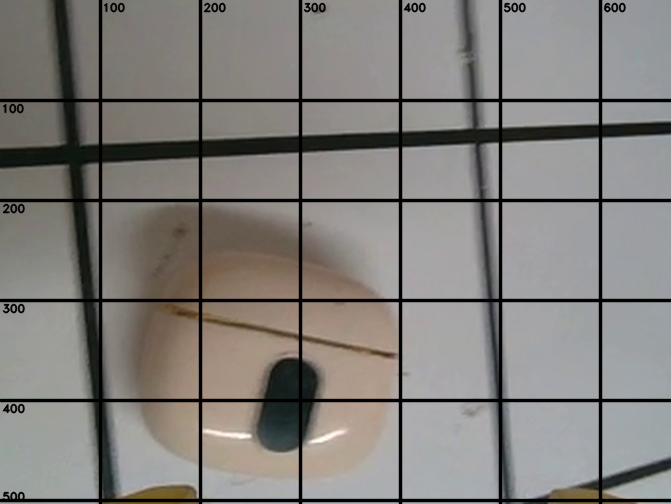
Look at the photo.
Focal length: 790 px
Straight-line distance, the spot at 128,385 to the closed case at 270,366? about 3.4 cm
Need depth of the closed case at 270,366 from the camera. about 15.5 cm
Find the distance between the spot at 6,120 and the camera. about 15.8 cm
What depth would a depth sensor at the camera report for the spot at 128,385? about 16.7 cm
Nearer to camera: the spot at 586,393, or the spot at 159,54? the spot at 159,54
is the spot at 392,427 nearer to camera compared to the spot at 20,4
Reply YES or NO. NO
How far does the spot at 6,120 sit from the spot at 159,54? about 3.4 cm
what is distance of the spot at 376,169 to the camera about 19.1 cm
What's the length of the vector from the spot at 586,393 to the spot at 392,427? about 6.2 cm
